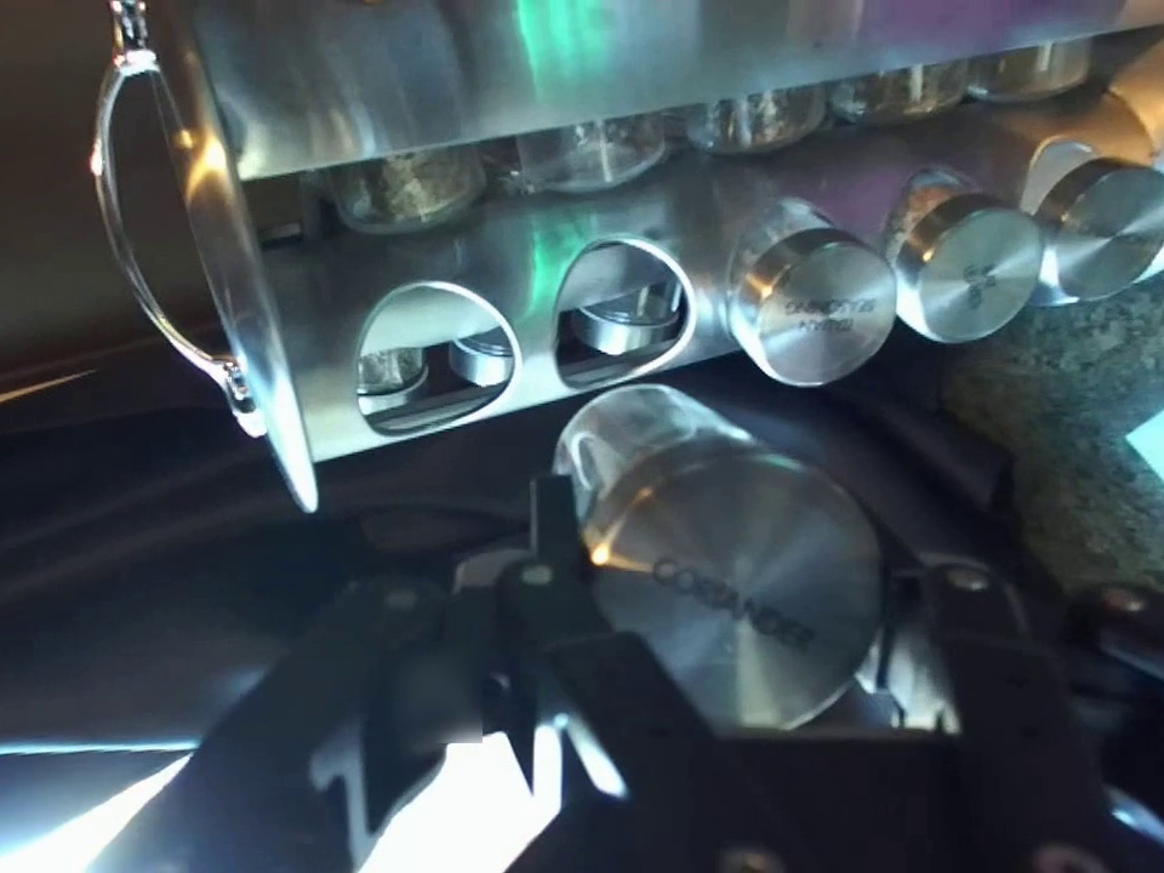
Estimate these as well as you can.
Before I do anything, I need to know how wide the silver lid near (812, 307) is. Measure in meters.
0.044
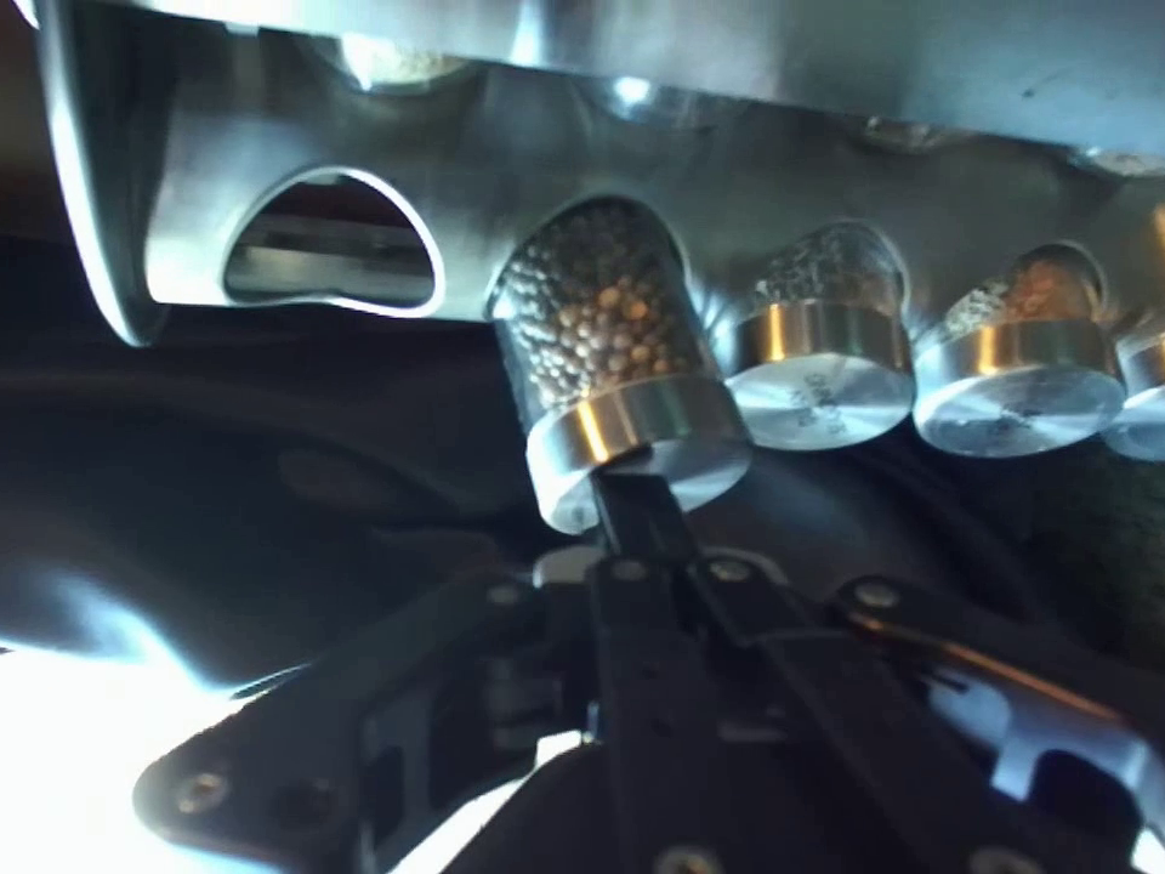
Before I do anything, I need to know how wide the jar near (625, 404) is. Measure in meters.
0.037
